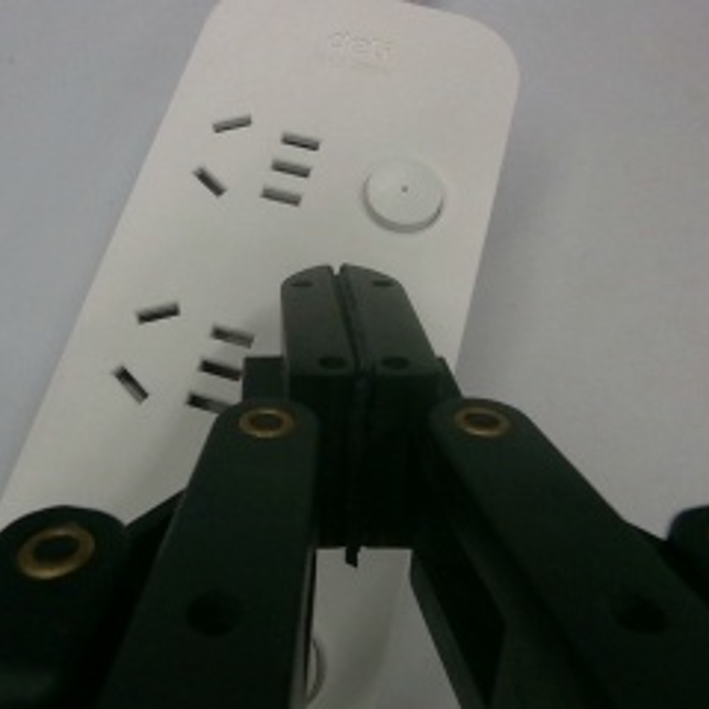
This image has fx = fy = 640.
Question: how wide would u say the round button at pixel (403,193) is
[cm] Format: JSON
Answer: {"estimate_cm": 1.4}

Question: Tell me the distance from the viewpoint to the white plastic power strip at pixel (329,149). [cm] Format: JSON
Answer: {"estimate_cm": 12.6}

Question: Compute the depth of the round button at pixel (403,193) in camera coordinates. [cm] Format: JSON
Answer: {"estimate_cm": 12.0}

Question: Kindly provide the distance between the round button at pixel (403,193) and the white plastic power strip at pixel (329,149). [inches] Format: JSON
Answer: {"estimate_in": 0.7}

